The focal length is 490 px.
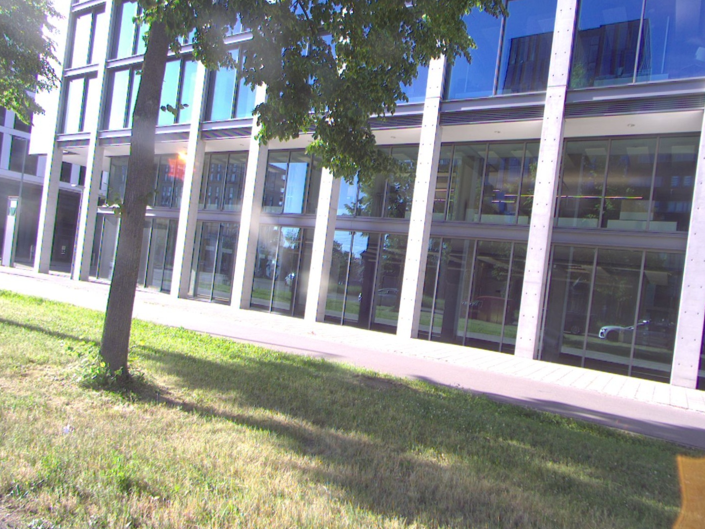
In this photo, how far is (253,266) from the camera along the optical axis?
65.1 feet

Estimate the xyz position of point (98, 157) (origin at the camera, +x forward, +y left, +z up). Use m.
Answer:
(26.30, 13.04, 5.25)

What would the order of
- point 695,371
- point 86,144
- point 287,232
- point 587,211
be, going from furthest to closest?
1. point 86,144
2. point 587,211
3. point 287,232
4. point 695,371

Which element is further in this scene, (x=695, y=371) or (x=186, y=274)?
(x=186, y=274)

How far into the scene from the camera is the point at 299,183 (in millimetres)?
21801

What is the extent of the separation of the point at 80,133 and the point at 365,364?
24.5 metres

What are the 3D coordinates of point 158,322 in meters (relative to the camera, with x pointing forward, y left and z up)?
(12.99, 5.03, -1.46)

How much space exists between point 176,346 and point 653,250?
41.4ft

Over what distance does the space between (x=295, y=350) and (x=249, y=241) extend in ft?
31.7

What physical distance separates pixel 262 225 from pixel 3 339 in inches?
584

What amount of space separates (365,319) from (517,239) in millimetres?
7356

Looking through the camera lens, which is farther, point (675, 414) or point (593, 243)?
point (593, 243)

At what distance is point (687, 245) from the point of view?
1301 cm

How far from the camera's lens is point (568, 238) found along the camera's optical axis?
14679mm

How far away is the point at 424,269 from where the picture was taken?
15693 mm

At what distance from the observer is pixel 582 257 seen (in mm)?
25626

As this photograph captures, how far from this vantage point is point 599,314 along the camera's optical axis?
14171 millimetres

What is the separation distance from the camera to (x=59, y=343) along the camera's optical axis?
771 cm

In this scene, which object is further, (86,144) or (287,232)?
(86,144)

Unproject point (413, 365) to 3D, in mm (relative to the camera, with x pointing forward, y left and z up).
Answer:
(10488, -1308, -2081)

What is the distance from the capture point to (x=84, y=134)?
26.9 m

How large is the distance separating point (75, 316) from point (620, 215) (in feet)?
72.5

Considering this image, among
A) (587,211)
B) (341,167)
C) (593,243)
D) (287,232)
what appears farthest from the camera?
(587,211)
